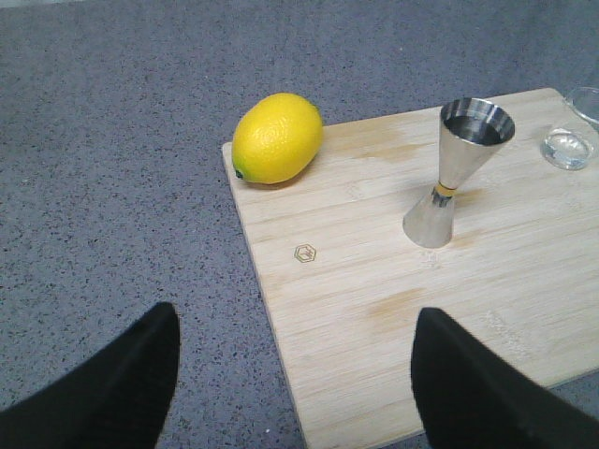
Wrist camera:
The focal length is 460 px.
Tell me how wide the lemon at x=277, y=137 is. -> ~0.073 metres
